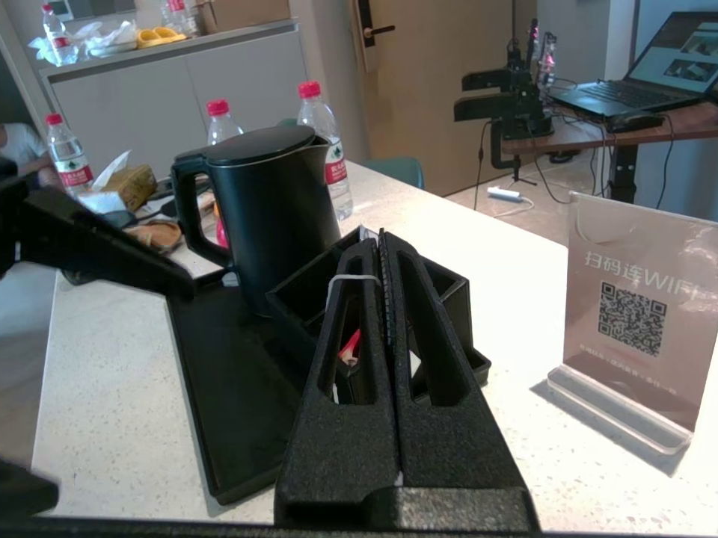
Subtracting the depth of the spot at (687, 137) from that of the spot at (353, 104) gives 57 inches.
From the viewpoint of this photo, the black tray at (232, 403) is 17 inches away.
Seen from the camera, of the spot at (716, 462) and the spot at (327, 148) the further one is the spot at (327, 148).
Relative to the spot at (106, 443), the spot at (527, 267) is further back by 5 inches.
